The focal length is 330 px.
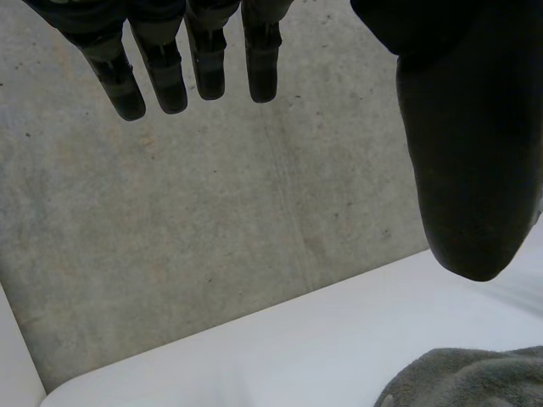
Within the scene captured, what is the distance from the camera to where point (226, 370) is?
1.774ft

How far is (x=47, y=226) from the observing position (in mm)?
622

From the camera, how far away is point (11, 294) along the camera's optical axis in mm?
618

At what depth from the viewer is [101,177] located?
0.635 m

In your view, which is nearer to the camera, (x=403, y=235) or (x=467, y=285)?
(x=467, y=285)

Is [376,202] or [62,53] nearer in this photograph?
[62,53]

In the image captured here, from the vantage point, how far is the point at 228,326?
69.6cm

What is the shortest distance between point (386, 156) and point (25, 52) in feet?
2.441

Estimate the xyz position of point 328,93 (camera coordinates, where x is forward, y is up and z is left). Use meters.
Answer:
(0.726, 0.246, -0.123)

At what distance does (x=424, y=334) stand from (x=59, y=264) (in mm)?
657

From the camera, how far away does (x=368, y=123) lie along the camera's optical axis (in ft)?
2.474

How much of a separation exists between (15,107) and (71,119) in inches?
3.60

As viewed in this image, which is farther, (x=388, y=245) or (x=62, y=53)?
(x=388, y=245)

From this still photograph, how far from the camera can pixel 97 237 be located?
2.113 ft

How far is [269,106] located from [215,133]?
12.6cm

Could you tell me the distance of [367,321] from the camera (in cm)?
57.7

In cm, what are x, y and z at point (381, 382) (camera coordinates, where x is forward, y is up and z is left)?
(42.8, -22.9, -14.1)

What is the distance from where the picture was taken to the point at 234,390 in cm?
48.5

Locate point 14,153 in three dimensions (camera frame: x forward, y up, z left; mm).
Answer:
(598, 95, 467)

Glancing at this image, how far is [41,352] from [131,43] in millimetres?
618

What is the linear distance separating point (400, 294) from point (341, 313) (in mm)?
121
